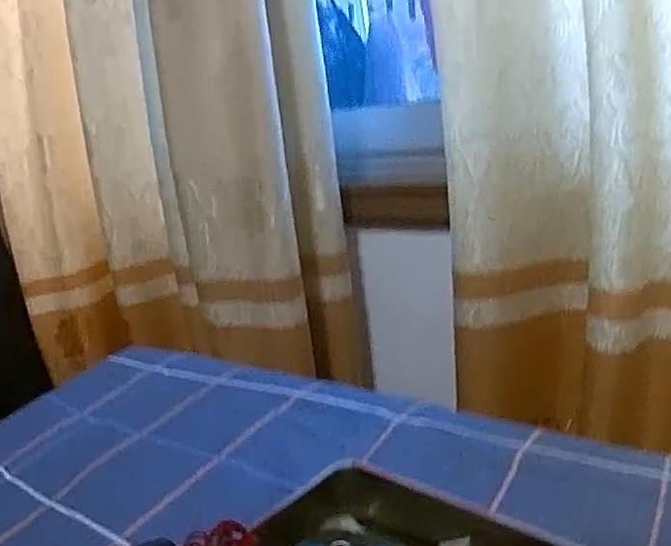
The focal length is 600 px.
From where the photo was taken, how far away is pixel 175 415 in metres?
0.449

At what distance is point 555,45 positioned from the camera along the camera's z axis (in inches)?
24.03

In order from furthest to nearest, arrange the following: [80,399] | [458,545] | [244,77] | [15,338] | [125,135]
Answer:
[15,338], [125,135], [244,77], [80,399], [458,545]

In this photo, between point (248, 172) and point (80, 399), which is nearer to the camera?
point (80, 399)

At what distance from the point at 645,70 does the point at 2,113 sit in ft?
3.374

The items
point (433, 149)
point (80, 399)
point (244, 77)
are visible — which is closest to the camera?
point (80, 399)

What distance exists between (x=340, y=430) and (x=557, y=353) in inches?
16.82

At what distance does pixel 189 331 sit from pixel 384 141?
42.1 centimetres

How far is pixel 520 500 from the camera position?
0.976ft

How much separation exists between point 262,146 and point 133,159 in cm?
31.9

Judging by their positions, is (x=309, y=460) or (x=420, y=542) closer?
(x=420, y=542)

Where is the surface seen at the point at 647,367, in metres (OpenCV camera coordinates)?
(0.347, 0.090, 0.594)

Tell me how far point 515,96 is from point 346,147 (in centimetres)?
34.6

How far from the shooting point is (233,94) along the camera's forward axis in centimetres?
72.2

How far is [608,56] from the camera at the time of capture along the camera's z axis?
50.1cm

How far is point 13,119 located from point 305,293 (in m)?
0.659

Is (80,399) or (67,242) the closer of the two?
(80,399)

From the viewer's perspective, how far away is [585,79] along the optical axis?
612 millimetres

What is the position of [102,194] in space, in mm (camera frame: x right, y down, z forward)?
(-391, -148, 959)

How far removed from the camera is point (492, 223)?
660mm

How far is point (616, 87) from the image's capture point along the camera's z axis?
50.5 centimetres

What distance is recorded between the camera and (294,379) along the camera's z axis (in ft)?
1.597

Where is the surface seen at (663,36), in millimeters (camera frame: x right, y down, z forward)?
(316, -254, 497)
